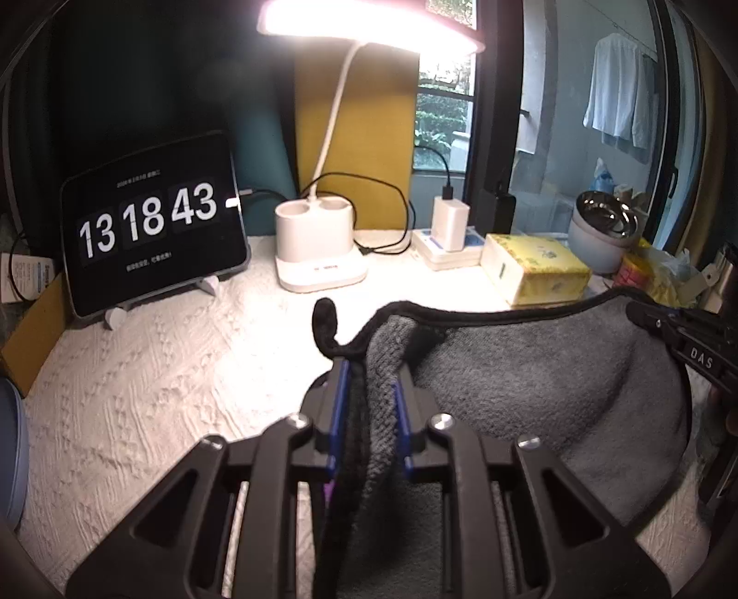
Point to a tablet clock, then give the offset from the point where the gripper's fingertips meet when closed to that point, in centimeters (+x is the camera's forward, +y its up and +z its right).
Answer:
(152, 231), offset (11.9, 11.1, -24.5)

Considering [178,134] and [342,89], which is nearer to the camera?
[342,89]

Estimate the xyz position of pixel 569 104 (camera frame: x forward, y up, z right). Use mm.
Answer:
(1383, 1522, 1595)

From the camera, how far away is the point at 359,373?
0.383 ft

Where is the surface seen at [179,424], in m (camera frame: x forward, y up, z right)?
(0.159, -0.093, -0.138)

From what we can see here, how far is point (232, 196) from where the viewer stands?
29.3 centimetres

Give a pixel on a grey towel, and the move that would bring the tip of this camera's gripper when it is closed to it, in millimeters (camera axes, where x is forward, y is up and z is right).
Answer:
(544, 387), offset (5, -18, 104)

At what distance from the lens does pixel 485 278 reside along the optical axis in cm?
33.0

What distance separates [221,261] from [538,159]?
2.344 meters

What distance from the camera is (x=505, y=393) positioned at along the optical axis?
5.34 inches

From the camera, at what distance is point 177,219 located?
0.263 meters

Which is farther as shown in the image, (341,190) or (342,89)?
(341,190)

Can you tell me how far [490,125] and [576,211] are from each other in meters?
0.218

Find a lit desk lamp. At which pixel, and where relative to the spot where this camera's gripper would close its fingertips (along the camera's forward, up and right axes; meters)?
[318, 249], offset (0.191, 0.091, -0.055)

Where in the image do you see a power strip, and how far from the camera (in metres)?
(445,258), 0.335 metres

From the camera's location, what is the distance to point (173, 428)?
0.506ft

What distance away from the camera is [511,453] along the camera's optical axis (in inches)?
2.55

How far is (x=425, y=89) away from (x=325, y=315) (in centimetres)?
201.2

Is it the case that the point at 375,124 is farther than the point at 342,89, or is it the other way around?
the point at 375,124

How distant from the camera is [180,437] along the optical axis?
151 mm

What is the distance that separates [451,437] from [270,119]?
1.135 feet
